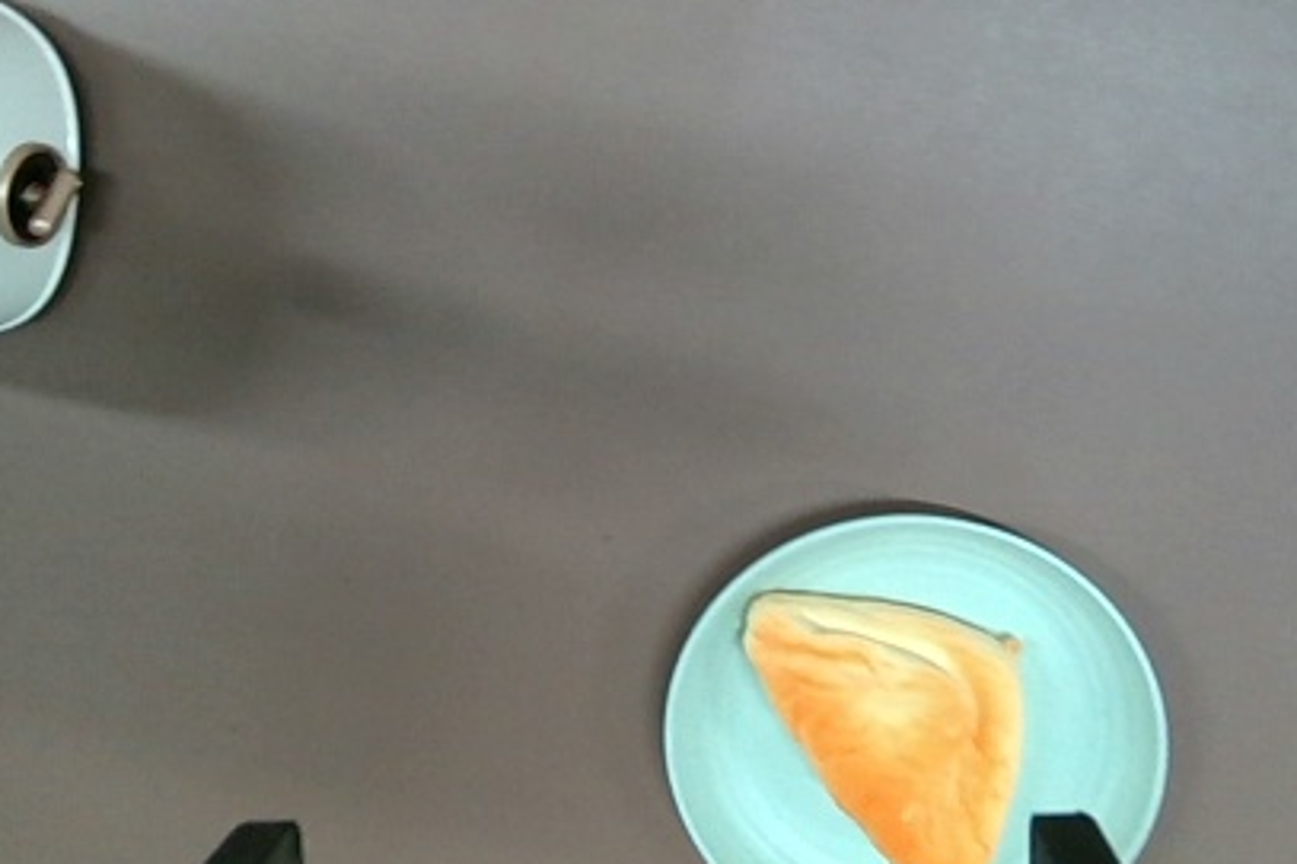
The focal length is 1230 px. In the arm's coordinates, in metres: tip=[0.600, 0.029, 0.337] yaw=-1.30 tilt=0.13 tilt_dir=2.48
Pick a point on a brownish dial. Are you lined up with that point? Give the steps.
Brownish dial: pixel (36, 189)
Spot straight below the gripper: (826, 346)
Gap right in the image ≈ -0.292 m
Gap up in the image ≈ 0.070 m
Image right, in the arm's axes = (cos(yaw), sin(yaw)) = (cos(-1.30), sin(-1.30)) = (0.267, -0.964)
Image up, in the arm's axes = (-sin(yaw), cos(yaw)) = (0.964, 0.267)
Move = gap right × image right + gap up × image up = -0.292 × (0.267, -0.964) + 0.070 × (0.964, 0.267) = (-0.010, 0.300) m
Goal = tip + move = (0.600, 0.029) + (-0.010, 0.300) = (0.590, 0.329) m
Length of the move = √((-0.010)² + 0.300²) = 0.300 m
Lined up (within 0.02 m)? 0.300 ≥ 0.02, so no
